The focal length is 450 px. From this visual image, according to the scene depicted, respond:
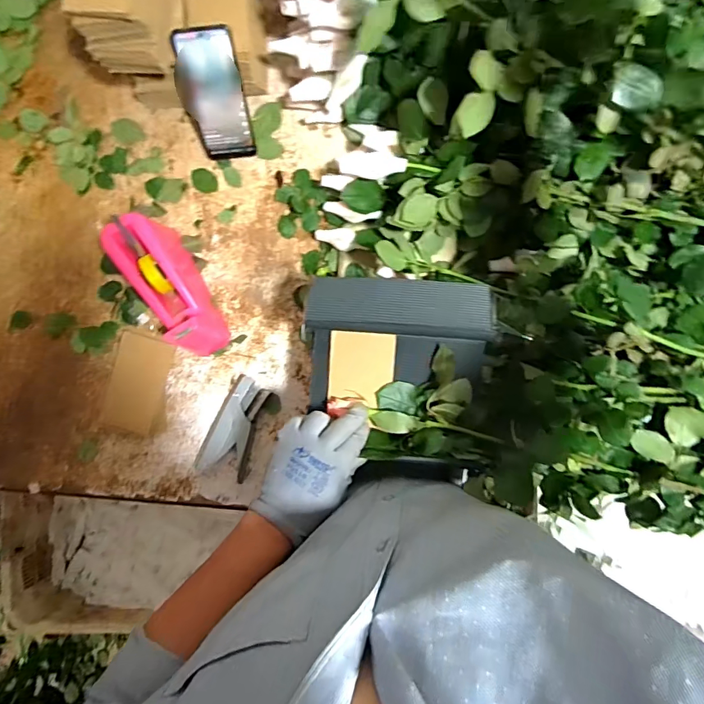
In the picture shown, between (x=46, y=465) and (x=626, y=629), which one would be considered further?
(x=46, y=465)

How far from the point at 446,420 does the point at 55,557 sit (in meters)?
1.237

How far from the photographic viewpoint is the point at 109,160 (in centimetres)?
70.1

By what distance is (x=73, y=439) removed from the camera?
2.238ft

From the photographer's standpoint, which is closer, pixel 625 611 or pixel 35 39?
pixel 625 611

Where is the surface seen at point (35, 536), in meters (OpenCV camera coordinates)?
(-0.822, 0.481, 1.160)

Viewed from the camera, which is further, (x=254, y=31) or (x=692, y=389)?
(x=254, y=31)

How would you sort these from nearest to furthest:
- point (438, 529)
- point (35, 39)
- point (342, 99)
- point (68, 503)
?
1. point (438, 529)
2. point (342, 99)
3. point (35, 39)
4. point (68, 503)

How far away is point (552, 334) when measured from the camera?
56.5 cm

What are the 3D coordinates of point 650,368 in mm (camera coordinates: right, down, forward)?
(376, 21, 561)

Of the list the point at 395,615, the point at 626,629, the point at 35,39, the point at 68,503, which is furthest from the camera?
the point at 68,503

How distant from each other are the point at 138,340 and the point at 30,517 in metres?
0.789

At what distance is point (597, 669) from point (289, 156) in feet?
2.281

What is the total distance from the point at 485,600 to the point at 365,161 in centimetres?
55.1

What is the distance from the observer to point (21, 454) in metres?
0.689

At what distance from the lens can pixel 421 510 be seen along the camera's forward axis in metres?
0.406

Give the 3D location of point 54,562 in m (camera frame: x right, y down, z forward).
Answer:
(-0.803, 0.568, 1.203)

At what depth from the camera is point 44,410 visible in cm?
70.0

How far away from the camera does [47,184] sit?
0.700 m

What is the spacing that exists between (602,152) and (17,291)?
86.1 cm

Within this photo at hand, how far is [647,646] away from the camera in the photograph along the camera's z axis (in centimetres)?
20.6

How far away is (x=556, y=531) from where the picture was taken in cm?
114.6

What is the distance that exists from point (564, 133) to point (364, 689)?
58.3 centimetres
